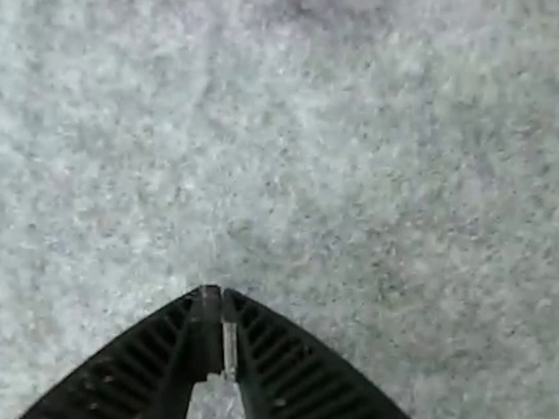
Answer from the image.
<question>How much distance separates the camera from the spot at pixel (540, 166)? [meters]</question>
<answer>0.122 m.</answer>
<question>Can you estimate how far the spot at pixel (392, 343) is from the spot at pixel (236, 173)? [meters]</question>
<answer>0.049 m.</answer>
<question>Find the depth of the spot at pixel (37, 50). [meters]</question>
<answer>0.112 m.</answer>
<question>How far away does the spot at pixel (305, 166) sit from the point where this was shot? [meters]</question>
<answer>0.119 m.</answer>
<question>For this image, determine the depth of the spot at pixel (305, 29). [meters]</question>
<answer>0.114 m.</answer>
